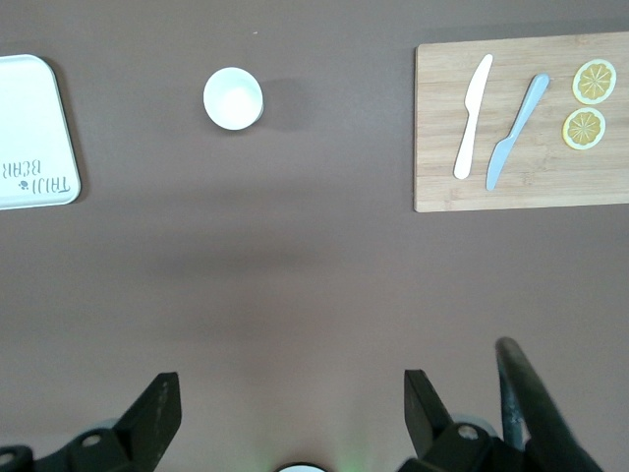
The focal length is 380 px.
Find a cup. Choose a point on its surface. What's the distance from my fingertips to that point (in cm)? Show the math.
Where the fingertips would meet: at (291, 376), depth ≈ 16.4 cm
Cup: at (232, 92), depth ≈ 53.6 cm
Forward = object depth - fingertip depth = 53.6 - 16.4 = 37.2 cm
Right of the fingertips ≈ -10.9 cm
Down from the fingertips ≈ -26.4 cm
Total distance = sqrt(forward^2 + right^2 + down^2) = sqrt(37.2^2 + (-10.9)^2 + (-26.4)^2) = 46.9 cm
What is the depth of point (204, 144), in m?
0.582
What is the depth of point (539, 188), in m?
0.574
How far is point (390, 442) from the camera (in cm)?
69.9
